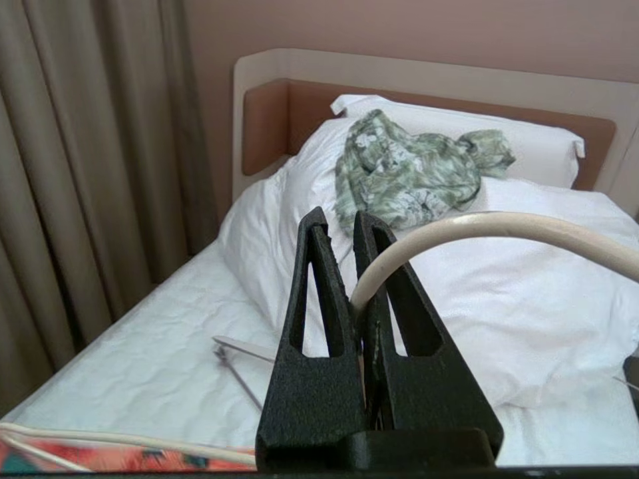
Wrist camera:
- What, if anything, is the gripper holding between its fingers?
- The gripper is holding a pale, cream-coloured cable or cord between its fingers.
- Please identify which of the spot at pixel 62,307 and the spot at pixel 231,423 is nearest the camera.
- The spot at pixel 231,423.
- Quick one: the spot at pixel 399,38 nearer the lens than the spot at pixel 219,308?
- No.
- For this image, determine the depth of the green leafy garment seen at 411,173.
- About 36.7 inches.
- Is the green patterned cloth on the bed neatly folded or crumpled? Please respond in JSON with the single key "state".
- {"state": "crumpled"}
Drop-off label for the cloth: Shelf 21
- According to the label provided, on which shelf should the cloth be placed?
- The cloth should be placed on Shelf 21.
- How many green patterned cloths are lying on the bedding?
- There is one green patterned cloth on the bedding.
